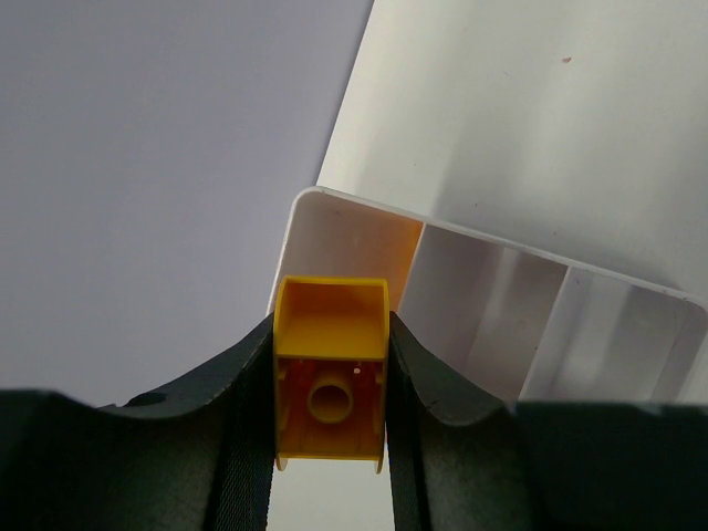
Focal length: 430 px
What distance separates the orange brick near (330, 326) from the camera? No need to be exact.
0.13m
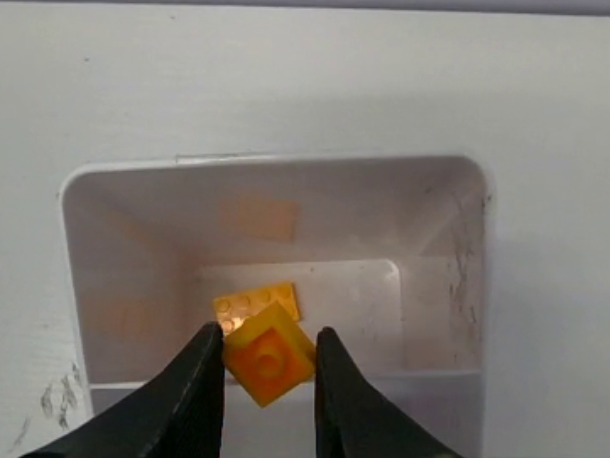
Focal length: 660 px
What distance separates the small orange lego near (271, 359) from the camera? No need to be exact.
0.13m
